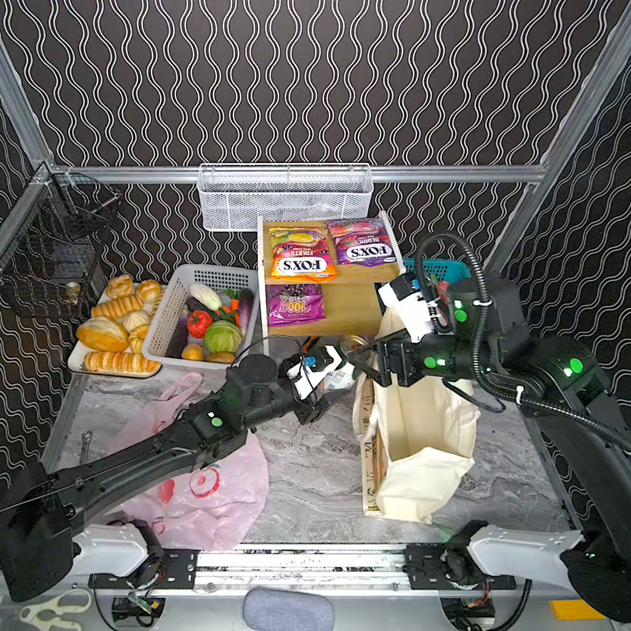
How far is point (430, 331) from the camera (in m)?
0.546
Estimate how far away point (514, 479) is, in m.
0.869
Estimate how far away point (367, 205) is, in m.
0.905
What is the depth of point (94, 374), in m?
1.036
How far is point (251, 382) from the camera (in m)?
0.535
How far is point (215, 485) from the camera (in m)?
0.830
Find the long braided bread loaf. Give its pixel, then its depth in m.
(96, 360), 1.029 m
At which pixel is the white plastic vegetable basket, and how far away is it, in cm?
(204, 316), 107.8 cm
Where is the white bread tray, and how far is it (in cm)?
(77, 361), 105.9 cm
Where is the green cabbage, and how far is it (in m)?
(223, 336), 1.009 m
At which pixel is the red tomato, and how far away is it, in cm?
(198, 321), 107.2 cm
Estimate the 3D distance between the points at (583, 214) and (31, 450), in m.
1.334
